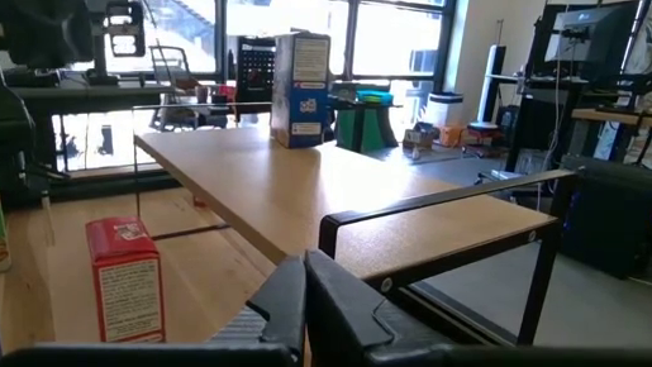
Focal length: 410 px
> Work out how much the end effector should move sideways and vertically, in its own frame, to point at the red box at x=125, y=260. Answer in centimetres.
Left: 10 cm, down: 8 cm
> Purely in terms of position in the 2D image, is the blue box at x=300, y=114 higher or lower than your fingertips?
Higher
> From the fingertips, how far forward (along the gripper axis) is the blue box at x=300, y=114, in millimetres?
About 363 mm
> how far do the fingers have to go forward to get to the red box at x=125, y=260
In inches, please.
About 5 in
